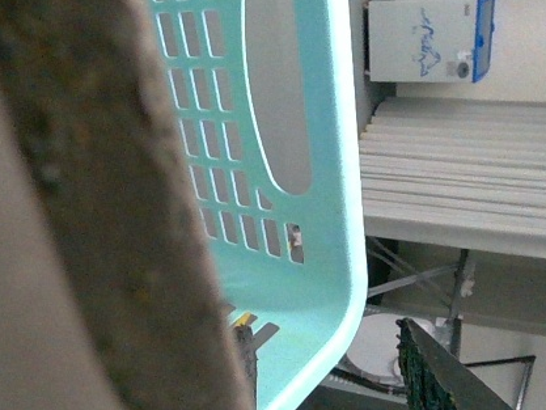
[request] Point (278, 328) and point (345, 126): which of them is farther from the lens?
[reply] Point (278, 328)
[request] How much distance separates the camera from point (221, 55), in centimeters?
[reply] About 26.2 cm
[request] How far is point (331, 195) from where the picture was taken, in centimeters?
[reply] About 25.9 cm
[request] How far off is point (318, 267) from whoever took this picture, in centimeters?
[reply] About 28.4 cm
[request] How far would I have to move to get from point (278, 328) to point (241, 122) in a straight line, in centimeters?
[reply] About 11.3 cm
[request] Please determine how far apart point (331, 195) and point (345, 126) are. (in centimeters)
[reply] About 3.7 cm
